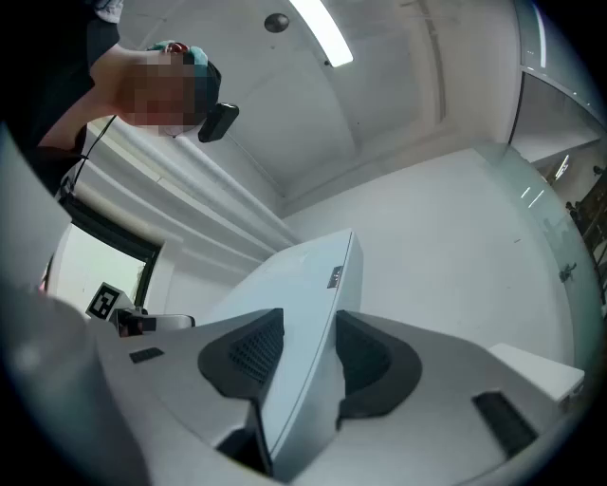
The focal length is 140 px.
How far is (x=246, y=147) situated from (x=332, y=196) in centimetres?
123.8

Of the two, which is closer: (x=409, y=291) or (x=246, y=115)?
(x=409, y=291)

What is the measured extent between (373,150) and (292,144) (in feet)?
3.193

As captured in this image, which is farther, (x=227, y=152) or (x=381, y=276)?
(x=227, y=152)

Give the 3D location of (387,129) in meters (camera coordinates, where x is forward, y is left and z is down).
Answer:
(1.377, -1.033, -1.374)

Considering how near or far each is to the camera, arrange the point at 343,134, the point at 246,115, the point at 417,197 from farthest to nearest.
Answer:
the point at 343,134 > the point at 246,115 > the point at 417,197

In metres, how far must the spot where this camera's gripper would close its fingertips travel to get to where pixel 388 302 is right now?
0.946

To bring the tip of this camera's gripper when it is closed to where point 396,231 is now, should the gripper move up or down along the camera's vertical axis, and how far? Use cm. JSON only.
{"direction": "up", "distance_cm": 11.6}

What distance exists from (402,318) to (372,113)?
2.025m

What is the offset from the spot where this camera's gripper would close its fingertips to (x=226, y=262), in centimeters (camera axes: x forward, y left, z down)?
(97.6, 63.2, 13.2)

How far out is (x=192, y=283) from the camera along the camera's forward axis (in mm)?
794

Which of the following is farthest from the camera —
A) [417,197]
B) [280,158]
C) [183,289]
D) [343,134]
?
[280,158]

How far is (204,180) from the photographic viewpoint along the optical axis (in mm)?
714

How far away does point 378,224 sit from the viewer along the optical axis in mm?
1025

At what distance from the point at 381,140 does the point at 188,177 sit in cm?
199.0

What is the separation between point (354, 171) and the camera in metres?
1.493

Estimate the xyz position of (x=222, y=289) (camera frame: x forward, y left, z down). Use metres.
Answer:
(0.974, 0.624, 0.382)

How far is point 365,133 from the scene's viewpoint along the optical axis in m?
1.454

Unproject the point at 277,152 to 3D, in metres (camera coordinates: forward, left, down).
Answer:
(1.617, 0.337, -1.094)

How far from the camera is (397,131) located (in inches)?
53.18

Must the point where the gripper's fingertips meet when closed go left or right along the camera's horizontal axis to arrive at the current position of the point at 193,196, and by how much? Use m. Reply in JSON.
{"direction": "left", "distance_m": 0.685}

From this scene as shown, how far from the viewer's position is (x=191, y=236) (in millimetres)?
877

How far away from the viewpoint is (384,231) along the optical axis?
0.982 meters

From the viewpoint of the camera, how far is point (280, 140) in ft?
4.915

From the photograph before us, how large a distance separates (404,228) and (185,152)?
1425 mm

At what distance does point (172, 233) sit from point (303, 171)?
167.0 cm

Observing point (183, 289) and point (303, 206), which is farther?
point (303, 206)
